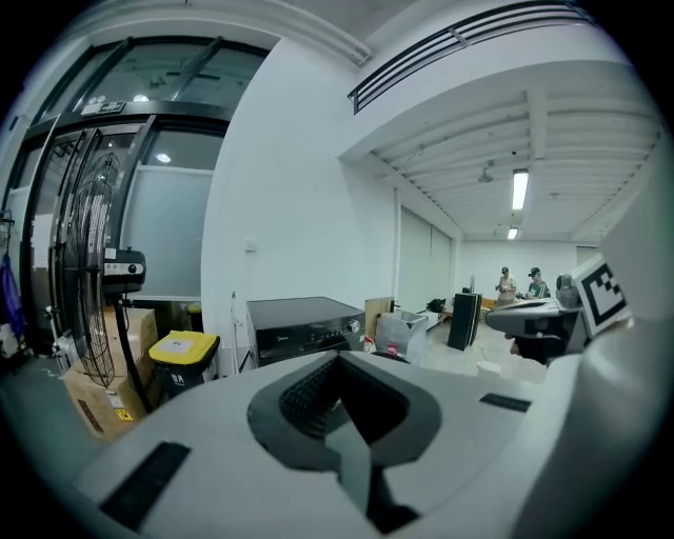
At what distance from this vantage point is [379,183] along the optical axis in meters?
2.123

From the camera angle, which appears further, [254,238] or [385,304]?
[385,304]

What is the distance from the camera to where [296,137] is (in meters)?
1.334

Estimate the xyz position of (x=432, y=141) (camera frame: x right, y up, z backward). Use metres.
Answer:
(1.172, 1.586, -1.406)

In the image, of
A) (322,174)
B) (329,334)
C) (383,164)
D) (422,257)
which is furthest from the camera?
(422,257)

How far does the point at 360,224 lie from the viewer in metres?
1.921

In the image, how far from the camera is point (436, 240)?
3.927 m

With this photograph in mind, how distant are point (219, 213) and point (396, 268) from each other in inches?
91.52

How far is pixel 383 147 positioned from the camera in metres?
1.713

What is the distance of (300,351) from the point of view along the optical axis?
2.168 ft

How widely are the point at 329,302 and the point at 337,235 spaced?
0.884 metres

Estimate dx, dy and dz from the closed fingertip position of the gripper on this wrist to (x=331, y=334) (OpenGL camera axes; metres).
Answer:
(-0.025, -0.246, -0.641)

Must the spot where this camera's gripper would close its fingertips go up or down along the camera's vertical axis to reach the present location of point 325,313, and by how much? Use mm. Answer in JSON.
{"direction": "down", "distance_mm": 164}

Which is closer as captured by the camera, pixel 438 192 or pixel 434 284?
pixel 438 192

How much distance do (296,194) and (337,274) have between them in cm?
92.9

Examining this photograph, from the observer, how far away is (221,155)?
964 millimetres

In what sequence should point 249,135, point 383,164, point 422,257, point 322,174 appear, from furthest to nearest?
point 422,257, point 383,164, point 322,174, point 249,135

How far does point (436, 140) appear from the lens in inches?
53.76

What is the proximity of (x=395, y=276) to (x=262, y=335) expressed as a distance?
7.199ft

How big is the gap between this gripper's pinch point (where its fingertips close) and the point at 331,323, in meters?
0.670

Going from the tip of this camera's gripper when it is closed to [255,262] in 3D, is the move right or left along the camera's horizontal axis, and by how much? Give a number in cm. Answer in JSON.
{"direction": "left", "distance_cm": 66.3}

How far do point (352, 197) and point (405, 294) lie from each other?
7.099 feet

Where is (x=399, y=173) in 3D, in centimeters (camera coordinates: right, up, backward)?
(104.3, 161.0, -220.5)

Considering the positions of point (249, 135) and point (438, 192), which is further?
point (438, 192)

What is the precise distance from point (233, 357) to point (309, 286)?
3.027 ft

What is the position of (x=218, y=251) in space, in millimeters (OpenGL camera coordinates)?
(-889, 171, -1058)

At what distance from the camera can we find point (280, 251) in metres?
1.360
